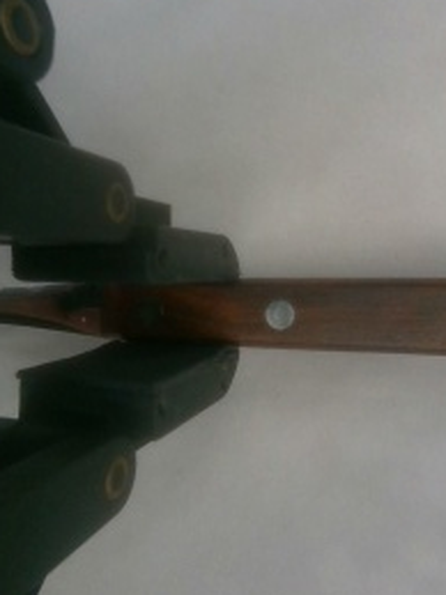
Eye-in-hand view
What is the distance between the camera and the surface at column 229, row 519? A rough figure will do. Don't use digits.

one hundred twenty-six millimetres

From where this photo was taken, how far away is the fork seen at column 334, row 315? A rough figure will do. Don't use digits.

eighty-one millimetres

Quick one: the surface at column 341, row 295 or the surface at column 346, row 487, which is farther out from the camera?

the surface at column 346, row 487

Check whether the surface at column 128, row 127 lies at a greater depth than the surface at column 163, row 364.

yes

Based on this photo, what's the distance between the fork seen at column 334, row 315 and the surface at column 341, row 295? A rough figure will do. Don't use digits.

four millimetres

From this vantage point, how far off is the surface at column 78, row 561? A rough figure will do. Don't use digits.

one hundred twenty-five millimetres

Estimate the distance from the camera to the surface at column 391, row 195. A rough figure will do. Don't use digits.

one hundred twenty-seven millimetres

